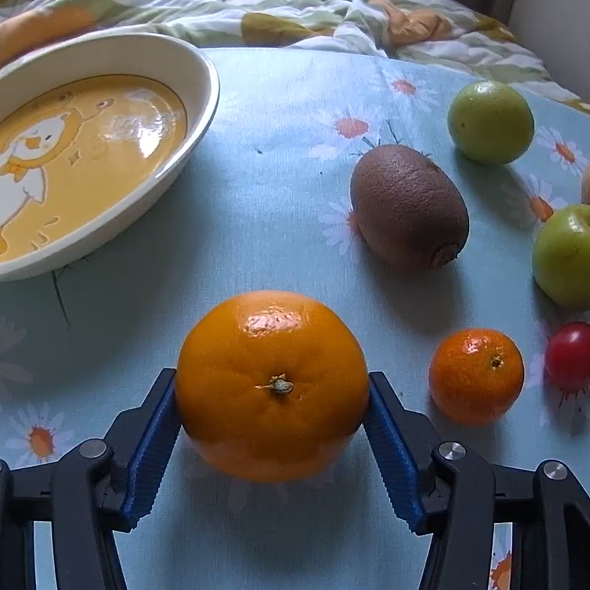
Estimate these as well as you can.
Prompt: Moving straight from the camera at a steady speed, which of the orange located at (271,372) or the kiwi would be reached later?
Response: the kiwi

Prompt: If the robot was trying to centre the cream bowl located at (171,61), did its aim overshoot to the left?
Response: no

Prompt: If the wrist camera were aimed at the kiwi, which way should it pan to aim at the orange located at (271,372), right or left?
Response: left

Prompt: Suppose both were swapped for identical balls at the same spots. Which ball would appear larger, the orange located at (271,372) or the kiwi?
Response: the orange

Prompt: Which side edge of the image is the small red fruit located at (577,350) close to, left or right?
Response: right

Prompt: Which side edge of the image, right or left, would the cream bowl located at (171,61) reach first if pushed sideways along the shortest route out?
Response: left

